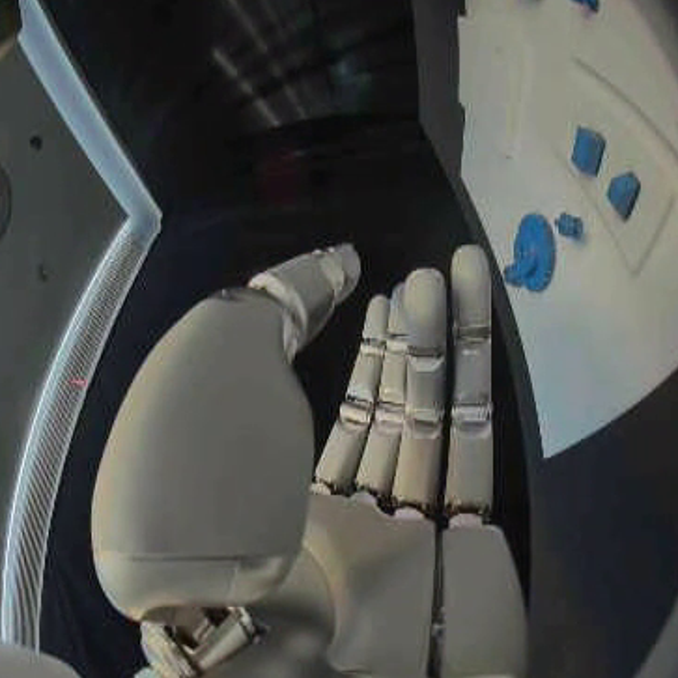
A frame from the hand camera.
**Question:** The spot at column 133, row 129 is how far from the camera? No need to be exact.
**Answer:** 1.09 m.

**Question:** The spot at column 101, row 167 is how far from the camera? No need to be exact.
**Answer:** 0.99 m.

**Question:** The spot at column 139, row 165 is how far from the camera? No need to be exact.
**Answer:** 1.27 m.

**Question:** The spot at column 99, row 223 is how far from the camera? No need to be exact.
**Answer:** 1.01 m.

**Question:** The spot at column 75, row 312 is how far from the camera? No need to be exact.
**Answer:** 0.87 m.

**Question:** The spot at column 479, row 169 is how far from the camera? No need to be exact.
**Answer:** 0.32 m.

